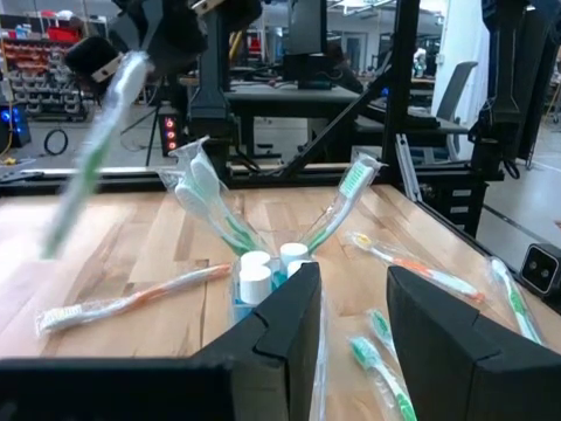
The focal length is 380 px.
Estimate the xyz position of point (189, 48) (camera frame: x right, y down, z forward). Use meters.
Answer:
(-0.080, -0.145, 0.350)

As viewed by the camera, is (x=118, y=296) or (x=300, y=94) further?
(x=300, y=94)

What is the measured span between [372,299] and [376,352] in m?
0.09

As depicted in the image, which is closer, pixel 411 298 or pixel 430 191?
pixel 411 298

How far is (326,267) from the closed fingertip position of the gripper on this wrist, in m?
0.38

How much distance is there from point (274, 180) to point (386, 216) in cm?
24.3

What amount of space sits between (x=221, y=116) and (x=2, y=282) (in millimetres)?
408

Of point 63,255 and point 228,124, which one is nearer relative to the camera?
point 63,255

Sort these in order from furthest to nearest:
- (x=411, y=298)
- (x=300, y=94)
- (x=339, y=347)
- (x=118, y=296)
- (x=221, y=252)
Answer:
(x=300, y=94), (x=221, y=252), (x=118, y=296), (x=339, y=347), (x=411, y=298)

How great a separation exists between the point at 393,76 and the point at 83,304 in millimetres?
637

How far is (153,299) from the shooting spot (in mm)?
421

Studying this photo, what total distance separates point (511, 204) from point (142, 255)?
3.12 meters

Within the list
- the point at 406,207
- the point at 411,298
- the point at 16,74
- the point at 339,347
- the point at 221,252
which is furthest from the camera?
the point at 16,74

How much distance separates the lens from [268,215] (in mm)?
633

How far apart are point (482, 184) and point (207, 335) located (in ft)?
2.33

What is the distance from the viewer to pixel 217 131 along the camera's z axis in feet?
2.33

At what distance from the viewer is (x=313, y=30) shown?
1.20m

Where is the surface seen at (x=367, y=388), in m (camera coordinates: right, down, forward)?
(0.071, 0.146, 0.301)

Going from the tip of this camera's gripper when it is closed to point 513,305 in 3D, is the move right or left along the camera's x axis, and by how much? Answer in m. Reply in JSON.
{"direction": "right", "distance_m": 0.230}

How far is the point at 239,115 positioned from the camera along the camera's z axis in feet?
3.55

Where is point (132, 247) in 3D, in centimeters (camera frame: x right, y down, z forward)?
(-19.7, 5.0, 53.0)

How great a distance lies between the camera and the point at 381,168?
788mm

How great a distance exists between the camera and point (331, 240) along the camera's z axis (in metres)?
0.55

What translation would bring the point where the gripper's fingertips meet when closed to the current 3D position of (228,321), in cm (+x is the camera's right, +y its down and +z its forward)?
(-7.3, 9.0, 27.6)

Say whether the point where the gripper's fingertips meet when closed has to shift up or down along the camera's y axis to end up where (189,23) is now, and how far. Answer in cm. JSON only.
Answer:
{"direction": "up", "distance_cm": 18.5}

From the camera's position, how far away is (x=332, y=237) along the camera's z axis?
553 millimetres

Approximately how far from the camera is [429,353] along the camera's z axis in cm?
7.2
